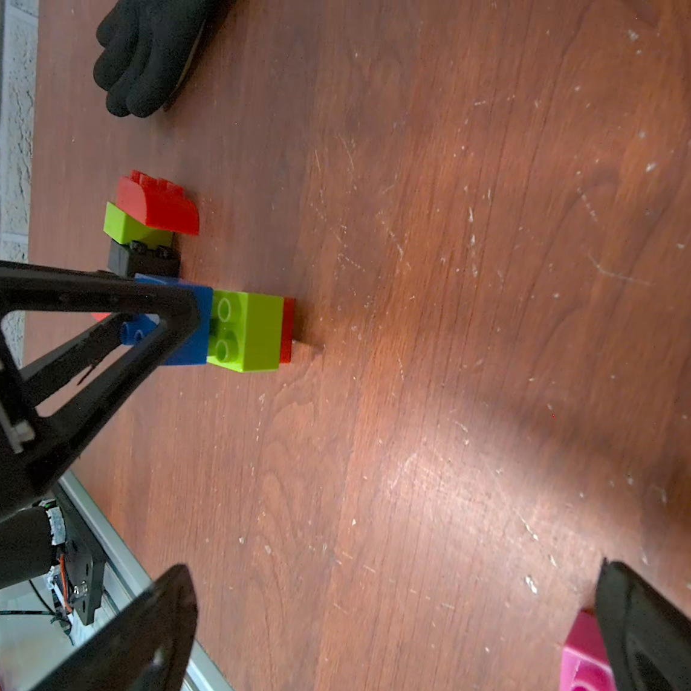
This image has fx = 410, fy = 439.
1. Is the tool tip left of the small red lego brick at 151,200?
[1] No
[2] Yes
1
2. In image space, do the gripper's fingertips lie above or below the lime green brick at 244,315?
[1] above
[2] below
2
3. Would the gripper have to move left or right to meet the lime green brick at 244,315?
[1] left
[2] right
1
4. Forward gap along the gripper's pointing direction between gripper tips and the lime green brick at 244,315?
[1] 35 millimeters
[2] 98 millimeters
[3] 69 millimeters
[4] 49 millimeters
2
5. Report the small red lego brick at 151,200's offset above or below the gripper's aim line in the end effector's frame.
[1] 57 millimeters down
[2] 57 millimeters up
2
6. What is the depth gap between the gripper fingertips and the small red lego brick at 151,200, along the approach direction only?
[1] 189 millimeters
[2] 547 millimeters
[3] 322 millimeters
1
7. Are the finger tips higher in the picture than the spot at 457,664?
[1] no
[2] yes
2
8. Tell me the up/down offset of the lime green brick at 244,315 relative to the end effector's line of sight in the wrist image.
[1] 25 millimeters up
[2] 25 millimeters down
1
